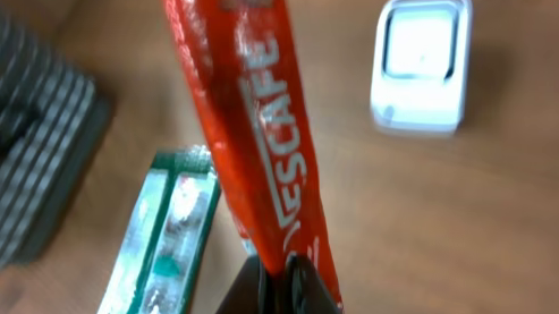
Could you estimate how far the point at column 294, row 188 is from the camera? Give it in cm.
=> Approximately 8.2 cm.
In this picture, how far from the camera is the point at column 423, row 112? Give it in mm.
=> Its depth is about 385 mm.
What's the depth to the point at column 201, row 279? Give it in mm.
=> Somewhere near 471 mm.
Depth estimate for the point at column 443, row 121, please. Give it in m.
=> It's about 0.392 m away.
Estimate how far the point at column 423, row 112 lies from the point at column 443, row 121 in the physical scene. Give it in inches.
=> They're about 1.0 in apart.
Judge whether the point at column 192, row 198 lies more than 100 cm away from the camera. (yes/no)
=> No
